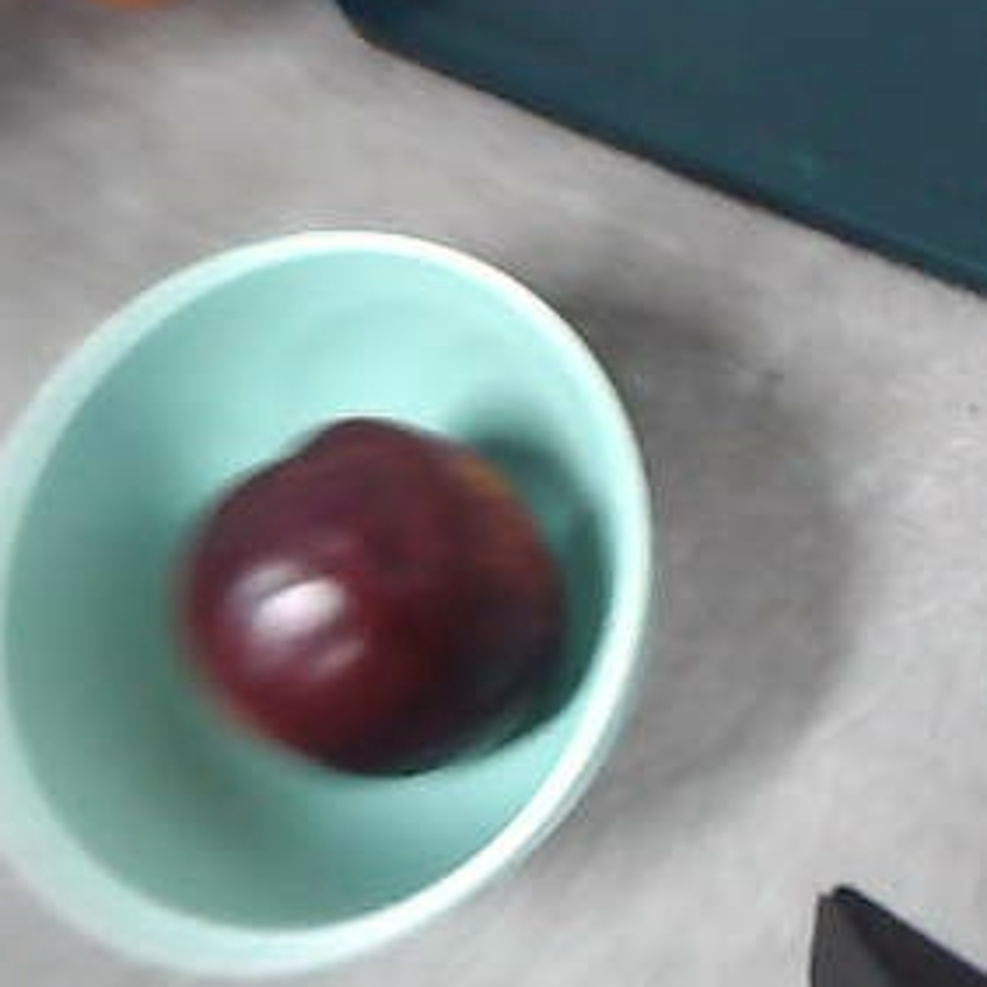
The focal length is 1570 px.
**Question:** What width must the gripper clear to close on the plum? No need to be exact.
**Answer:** Roughly 60mm.

